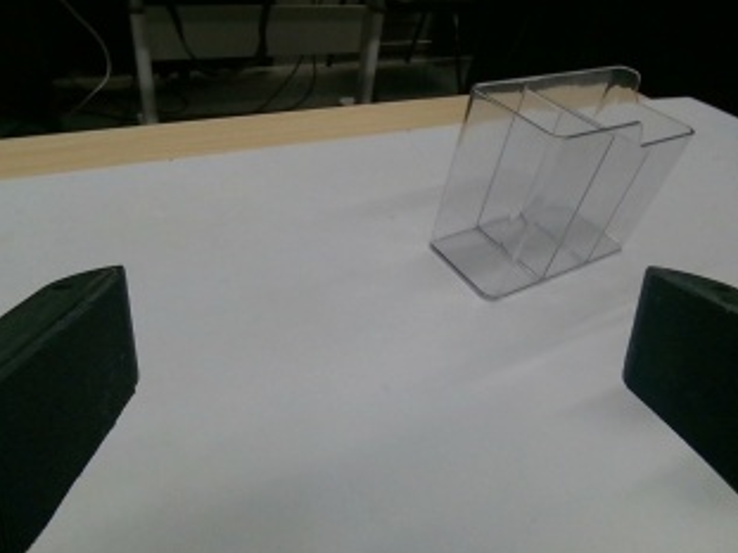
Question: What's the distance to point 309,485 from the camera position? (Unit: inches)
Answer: 7.9 in from the camera.

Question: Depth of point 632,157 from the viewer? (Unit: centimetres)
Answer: Looks like 27.4 cm.

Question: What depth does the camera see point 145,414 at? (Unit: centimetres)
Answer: About 21.0 cm.

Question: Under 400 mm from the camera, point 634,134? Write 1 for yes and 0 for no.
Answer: 1

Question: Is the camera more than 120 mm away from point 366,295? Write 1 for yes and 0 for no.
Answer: 1

